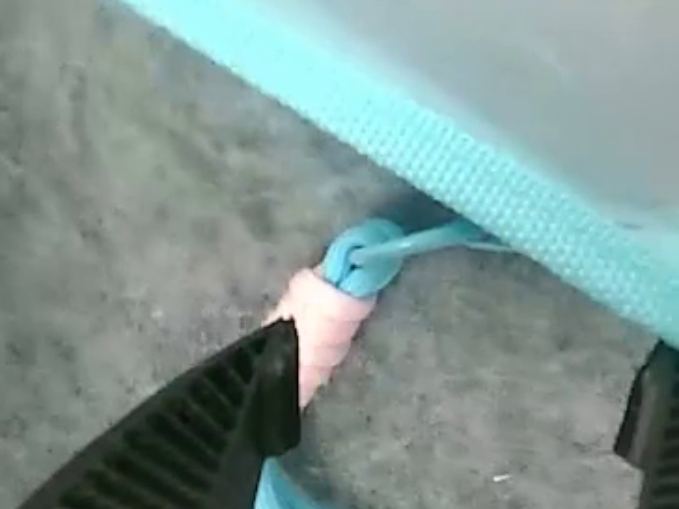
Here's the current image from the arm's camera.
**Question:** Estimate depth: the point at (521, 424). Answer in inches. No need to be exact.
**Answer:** It's roughly 6 in from the lens.

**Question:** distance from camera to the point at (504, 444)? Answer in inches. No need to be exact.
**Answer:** Around 6 in.

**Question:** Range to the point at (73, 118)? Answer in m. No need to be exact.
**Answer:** I'd say 0.15 m.

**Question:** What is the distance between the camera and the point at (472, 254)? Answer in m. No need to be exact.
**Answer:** Close to 0.15 m.

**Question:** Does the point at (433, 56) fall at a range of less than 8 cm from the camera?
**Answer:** No

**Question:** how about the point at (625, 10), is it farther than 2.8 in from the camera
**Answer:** Yes

